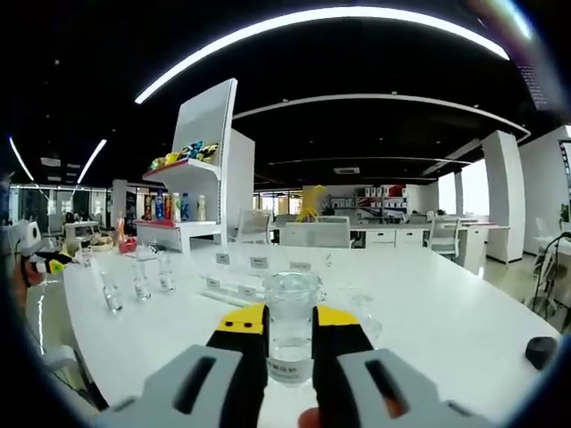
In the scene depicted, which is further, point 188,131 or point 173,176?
point 188,131

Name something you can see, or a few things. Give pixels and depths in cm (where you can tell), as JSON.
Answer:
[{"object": "clear glass reagent bottle", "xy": [291, 312]}, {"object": "clear reagent rack", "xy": [259, 276]}, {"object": "black mouse", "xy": [540, 349]}, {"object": "white table", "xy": [428, 312], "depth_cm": 30.1}]

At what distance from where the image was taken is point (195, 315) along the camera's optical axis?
338 mm

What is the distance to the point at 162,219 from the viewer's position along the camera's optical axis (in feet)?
3.476

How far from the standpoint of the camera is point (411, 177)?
5170mm

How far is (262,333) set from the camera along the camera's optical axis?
78mm

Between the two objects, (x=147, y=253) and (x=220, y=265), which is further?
(x=147, y=253)

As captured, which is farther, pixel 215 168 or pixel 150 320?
pixel 215 168

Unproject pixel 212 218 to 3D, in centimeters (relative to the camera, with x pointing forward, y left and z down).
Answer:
(122.4, 55.8, 2.2)

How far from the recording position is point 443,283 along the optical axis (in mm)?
428

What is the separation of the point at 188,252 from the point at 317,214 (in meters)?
1.996

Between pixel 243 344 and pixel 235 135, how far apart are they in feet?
12.472

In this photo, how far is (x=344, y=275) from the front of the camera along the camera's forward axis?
63.1 cm

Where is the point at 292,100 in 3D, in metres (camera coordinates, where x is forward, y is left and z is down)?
(2.535, 0.017, -1.778)

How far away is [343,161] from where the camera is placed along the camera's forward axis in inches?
206.23

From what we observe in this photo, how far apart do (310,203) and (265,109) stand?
5.914ft

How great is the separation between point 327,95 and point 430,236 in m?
2.500

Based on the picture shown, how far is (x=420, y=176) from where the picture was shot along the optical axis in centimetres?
508.5
